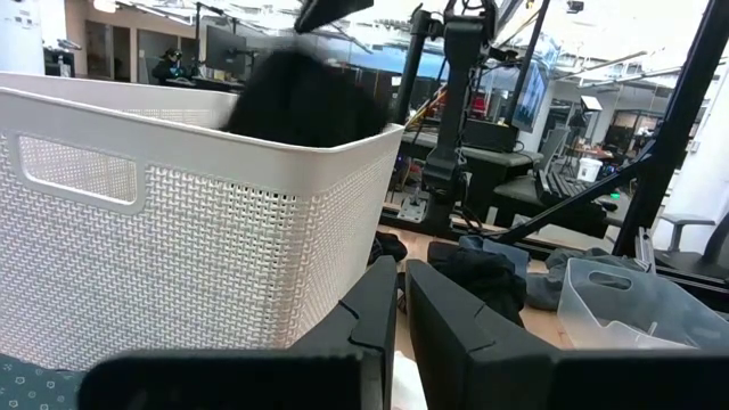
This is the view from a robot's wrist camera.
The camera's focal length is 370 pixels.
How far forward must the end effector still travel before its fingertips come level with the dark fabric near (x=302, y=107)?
Roughly 20.4 centimeters.
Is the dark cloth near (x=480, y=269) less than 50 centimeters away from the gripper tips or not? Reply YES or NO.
YES
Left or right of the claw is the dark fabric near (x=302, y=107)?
Left.
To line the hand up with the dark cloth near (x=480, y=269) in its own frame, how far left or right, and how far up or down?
Right: 12.9 centimeters, then down: 17.3 centimeters.
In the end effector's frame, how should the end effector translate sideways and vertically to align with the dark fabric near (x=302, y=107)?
Left: 6.2 centimeters, then up: 3.1 centimeters.
